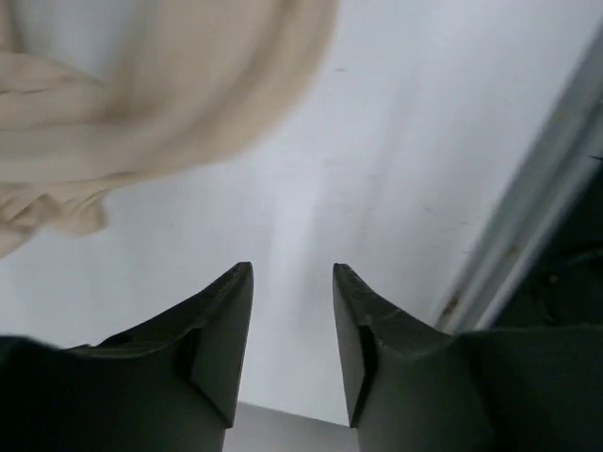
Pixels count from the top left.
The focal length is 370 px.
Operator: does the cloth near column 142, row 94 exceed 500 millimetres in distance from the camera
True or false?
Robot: False.
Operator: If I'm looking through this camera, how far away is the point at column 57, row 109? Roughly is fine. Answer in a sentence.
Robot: The distance from the camera to the point at column 57, row 109 is 230 millimetres.
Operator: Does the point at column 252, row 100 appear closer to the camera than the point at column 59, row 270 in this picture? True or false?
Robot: True.
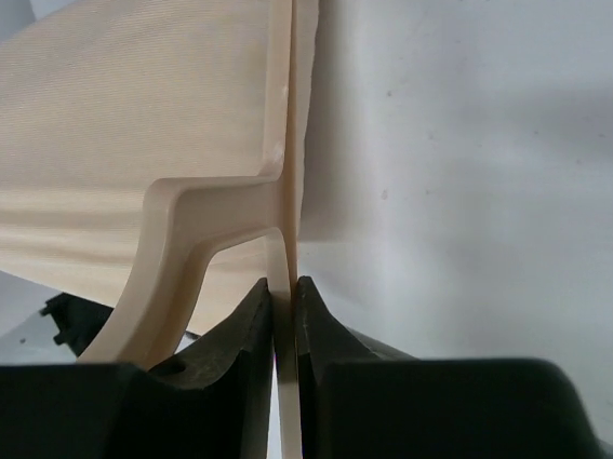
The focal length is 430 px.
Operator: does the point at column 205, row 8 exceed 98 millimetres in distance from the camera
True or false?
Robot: True.
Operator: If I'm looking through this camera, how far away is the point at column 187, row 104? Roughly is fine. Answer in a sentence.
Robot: The distance from the camera to the point at column 187, row 104 is 230 millimetres.
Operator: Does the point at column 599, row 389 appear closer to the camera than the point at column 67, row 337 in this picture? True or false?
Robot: True.
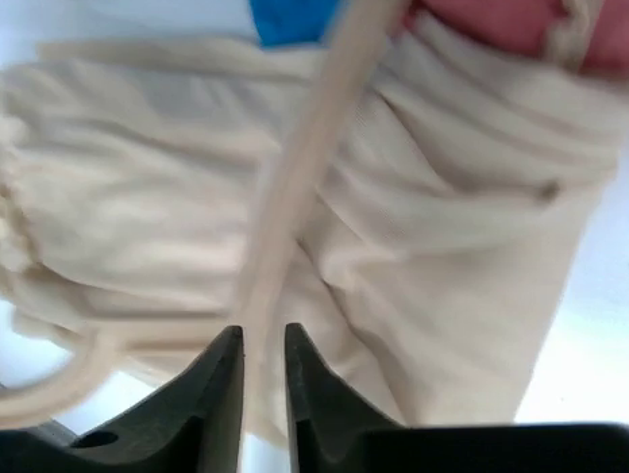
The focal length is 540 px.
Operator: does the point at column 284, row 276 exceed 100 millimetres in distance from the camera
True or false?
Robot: True.
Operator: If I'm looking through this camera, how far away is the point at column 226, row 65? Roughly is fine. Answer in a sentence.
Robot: The distance from the camera to the point at column 226, row 65 is 285 millimetres.
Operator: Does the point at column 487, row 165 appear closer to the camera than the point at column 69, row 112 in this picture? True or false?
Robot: True.
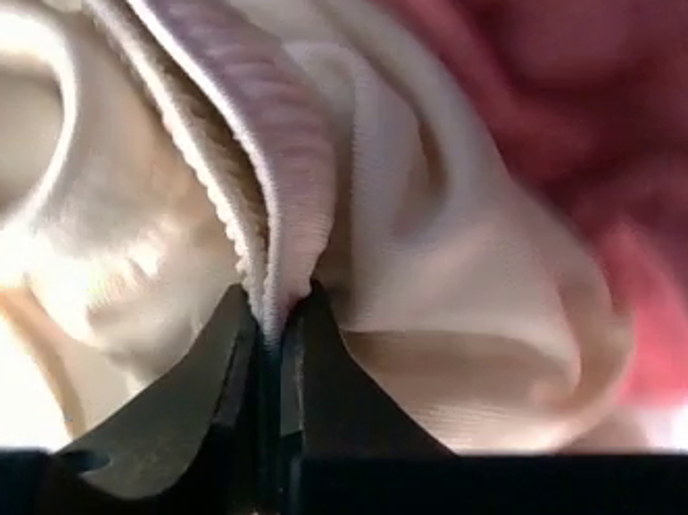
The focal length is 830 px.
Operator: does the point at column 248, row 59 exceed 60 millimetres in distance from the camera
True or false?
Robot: True.
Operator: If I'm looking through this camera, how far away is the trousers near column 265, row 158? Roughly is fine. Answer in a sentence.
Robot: The distance from the camera to the trousers near column 265, row 158 is 122 millimetres.
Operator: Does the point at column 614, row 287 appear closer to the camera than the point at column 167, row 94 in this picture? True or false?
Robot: False.
